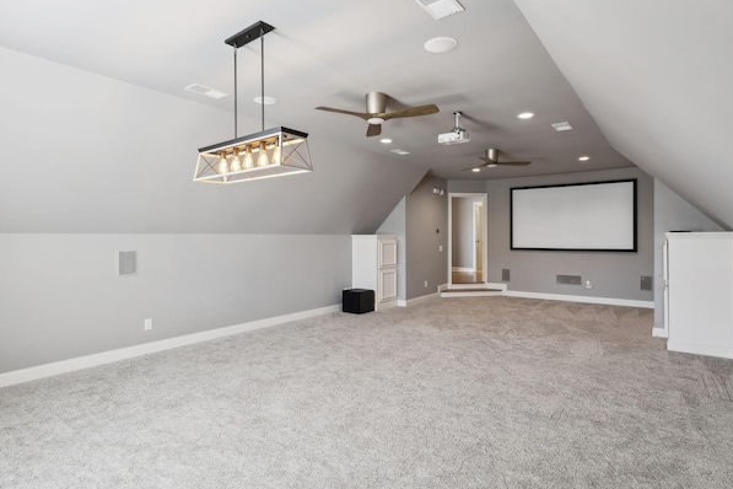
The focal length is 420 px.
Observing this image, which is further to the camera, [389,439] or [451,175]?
[451,175]

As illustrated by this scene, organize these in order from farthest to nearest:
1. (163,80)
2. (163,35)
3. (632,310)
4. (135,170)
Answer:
(632,310) > (135,170) > (163,80) > (163,35)

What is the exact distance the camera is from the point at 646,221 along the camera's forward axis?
8208 millimetres

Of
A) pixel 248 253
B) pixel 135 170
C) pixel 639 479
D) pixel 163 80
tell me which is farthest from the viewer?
pixel 248 253

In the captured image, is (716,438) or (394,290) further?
(394,290)

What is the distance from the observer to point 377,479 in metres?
2.52

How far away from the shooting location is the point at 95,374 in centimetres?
450

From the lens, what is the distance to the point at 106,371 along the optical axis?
15.0 feet

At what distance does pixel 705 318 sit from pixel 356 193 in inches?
201

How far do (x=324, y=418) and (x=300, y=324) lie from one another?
137 inches

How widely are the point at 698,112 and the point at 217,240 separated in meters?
5.50

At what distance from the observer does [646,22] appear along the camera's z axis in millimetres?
1546

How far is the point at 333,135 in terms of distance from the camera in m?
5.62

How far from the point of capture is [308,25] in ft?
9.17

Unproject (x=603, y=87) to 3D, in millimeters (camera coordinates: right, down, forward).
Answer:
(1693, -1118, 2962)

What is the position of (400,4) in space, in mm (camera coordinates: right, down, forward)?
(211, -1465, 2543)

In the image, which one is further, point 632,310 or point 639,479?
point 632,310

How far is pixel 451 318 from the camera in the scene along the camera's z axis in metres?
7.22

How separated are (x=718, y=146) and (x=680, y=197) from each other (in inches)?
170

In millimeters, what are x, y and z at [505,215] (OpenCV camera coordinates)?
(3308, -690, 9968)

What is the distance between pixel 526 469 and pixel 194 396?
282cm

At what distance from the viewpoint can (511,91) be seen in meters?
4.05

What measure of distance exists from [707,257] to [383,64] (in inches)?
176
